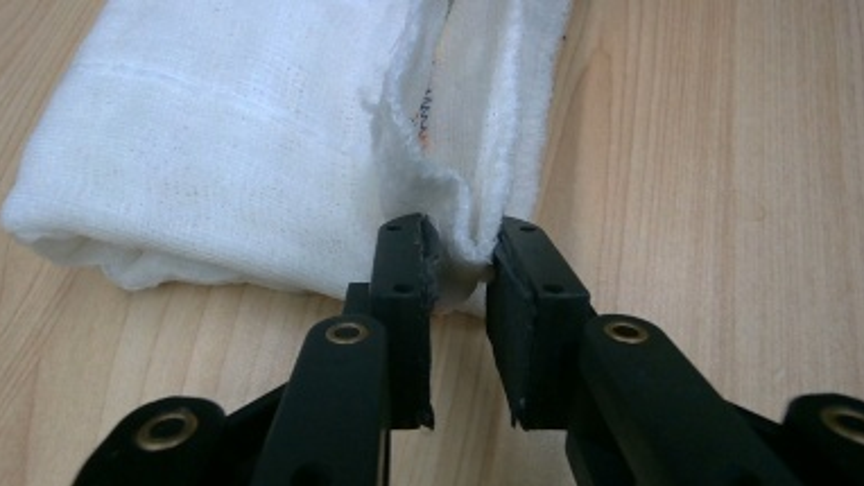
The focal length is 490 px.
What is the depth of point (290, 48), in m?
0.129
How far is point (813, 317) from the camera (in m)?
0.117
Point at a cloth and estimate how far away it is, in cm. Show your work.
Pixel: (258, 125)
Endpoints: (33, 133), (542, 151)
Size in the image = sqrt((542 - 33)^2 + (151 - 133)^2) = 509 px
Physical size ≈ 12.9 cm
Depth = focal length * physical size / size in the image = 490 * 12.9 / 509 = 12.4 cm
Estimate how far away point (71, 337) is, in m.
0.137
